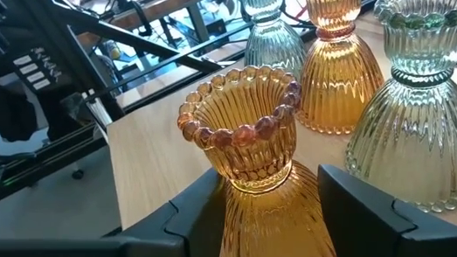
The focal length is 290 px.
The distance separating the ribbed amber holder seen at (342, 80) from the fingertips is 10.3cm.
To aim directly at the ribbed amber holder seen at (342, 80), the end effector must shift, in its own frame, up.
